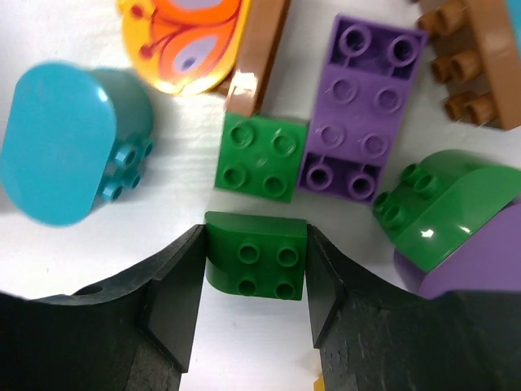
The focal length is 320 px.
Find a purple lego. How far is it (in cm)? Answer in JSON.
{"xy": [373, 57], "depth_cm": 11.0}
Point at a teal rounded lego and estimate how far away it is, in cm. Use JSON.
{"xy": [78, 142], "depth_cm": 11.3}
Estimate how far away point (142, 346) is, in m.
0.071
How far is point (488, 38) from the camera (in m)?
0.094
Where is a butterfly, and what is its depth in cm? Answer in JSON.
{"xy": [181, 42], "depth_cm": 10.1}
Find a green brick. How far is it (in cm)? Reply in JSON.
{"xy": [256, 254], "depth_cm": 13.1}
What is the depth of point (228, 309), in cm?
16.8
